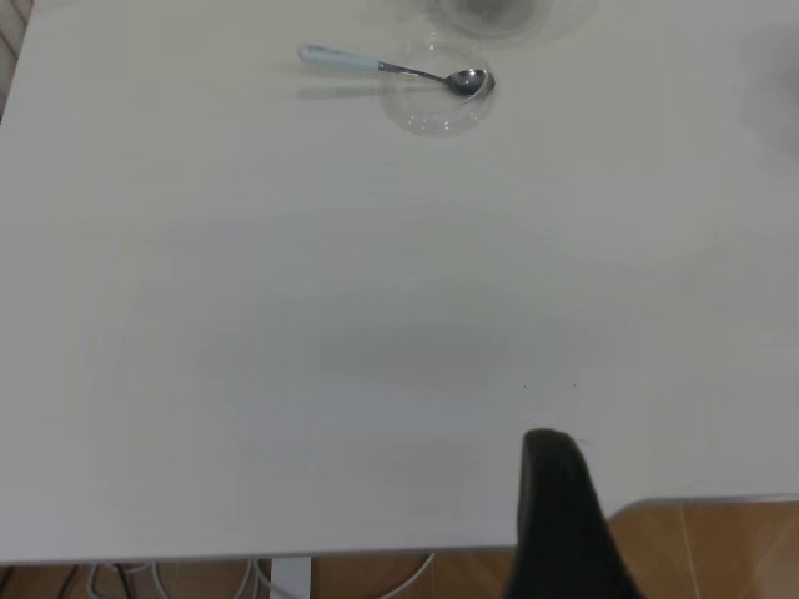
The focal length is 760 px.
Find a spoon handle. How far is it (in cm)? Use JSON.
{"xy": [320, 55], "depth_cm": 59.7}
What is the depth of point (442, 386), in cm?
48.3
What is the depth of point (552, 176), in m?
0.55
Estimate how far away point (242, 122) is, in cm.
58.0
